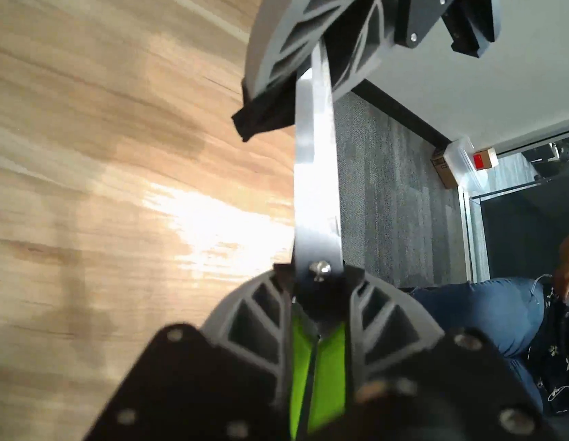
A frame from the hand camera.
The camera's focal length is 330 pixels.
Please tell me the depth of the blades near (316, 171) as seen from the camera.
Depth: 0.113 metres.
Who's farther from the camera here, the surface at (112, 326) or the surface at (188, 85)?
The surface at (188, 85) is further away.
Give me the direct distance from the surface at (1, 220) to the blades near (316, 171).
0.162 metres
